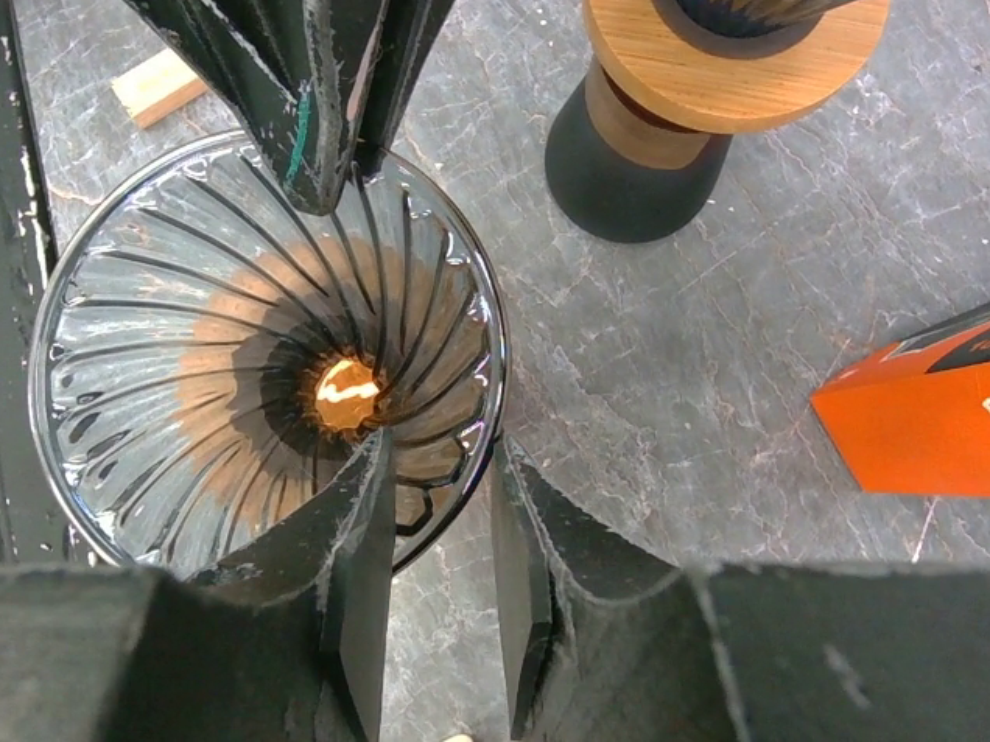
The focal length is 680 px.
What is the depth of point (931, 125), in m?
0.364
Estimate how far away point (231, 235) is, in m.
0.175
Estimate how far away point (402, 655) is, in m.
0.328
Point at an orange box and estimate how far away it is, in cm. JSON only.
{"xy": [923, 439], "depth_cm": 26.7}
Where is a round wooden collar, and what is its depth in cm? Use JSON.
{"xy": [718, 84], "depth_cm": 21.5}
